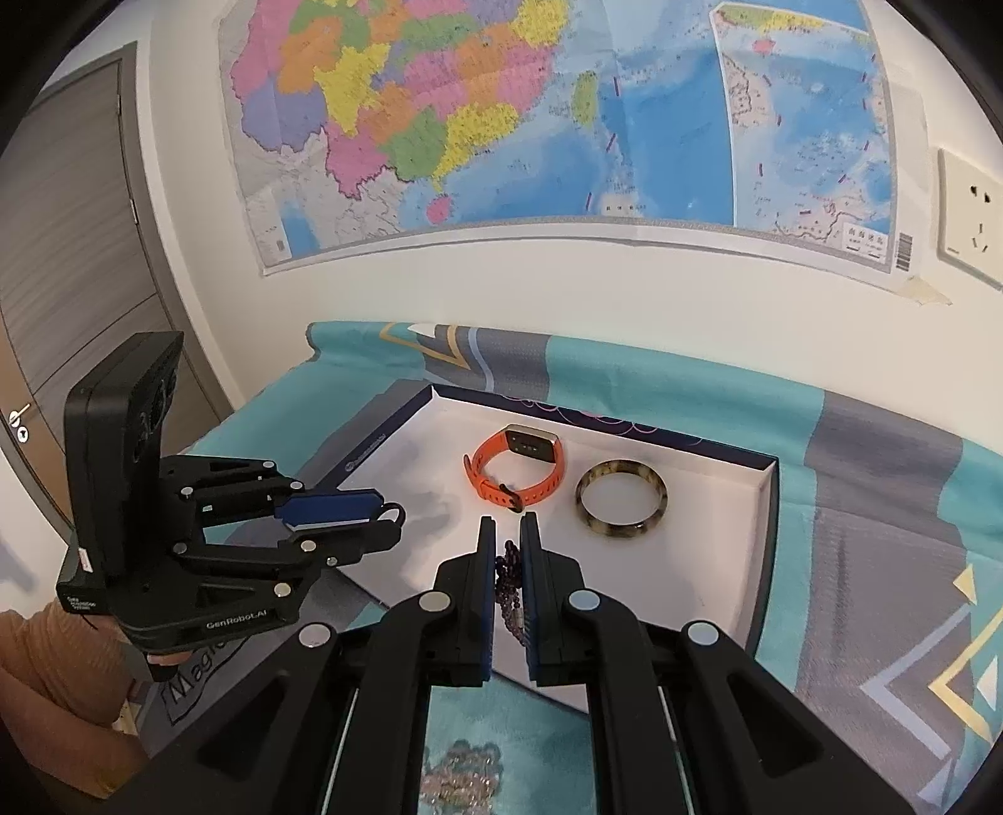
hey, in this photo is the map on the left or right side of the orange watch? left
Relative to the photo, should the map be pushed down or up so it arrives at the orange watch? down
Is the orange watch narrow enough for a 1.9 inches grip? no
